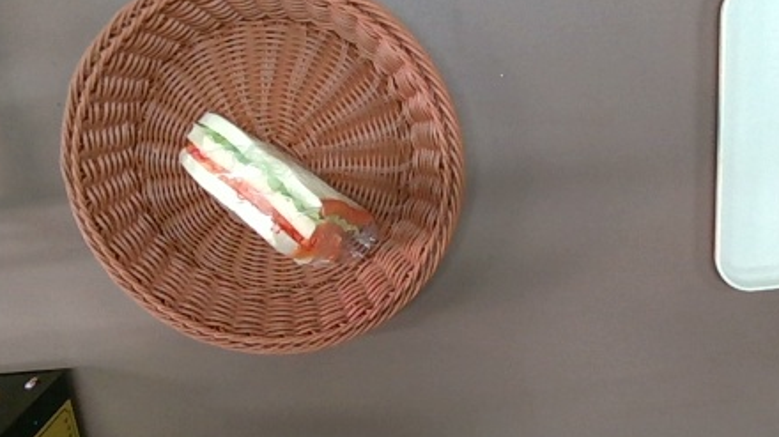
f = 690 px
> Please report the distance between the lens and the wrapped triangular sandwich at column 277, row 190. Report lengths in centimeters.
Approximately 46.4 centimeters
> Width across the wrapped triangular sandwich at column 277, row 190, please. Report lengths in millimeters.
Approximately 53 millimeters
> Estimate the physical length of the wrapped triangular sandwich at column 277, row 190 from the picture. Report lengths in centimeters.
Approximately 16.4 centimeters
